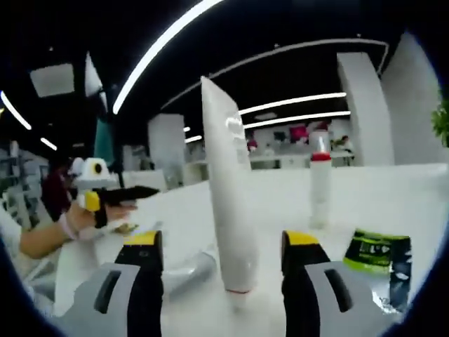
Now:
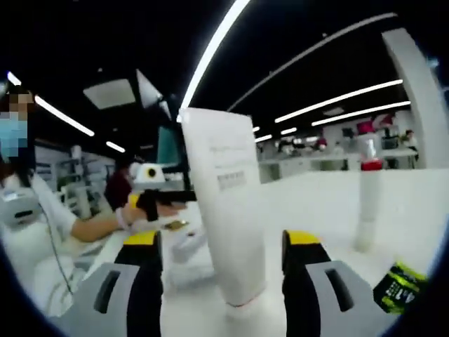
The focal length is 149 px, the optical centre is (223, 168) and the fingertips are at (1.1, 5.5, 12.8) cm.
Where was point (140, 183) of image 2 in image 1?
[87, 181]
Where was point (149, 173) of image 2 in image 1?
[95, 169]
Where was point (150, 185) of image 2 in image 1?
[96, 183]
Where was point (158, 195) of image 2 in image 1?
[106, 195]
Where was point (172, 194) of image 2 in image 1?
[121, 193]
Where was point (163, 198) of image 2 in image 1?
[111, 198]
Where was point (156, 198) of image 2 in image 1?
[104, 199]
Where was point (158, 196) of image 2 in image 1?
[106, 197]
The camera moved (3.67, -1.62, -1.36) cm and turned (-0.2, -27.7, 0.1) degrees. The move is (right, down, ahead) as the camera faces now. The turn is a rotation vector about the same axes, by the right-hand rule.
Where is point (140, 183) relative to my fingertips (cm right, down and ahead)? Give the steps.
Same point in image 1: (87, 181)
Lens distortion: too large to triangulate
Estimated depth: about 27.8 cm
Right of the camera: about -17.4 cm
Down from the camera: about 3.2 cm
From the fingertips = (right, down, depth) - fingertips = (-17.4, 3.2, 27.8) - (1.1, 5.5, 12.8) = (-18.5, -2.3, 15.0) cm
If I closed now, would that point be between the fingertips? no
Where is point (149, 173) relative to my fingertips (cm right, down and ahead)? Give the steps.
Same point in image 1: (95, 169)
Lens distortion: too large to triangulate
Estimated depth: about 30.0 cm
Right of the camera: about -16.4 cm
Down from the camera: about 1.2 cm
From the fingertips = (right, down, depth) - fingertips = (-16.4, 1.2, 30.0) - (1.1, 5.5, 12.8) = (-17.5, -4.3, 17.2) cm
If I closed now, would that point be between the fingertips? no
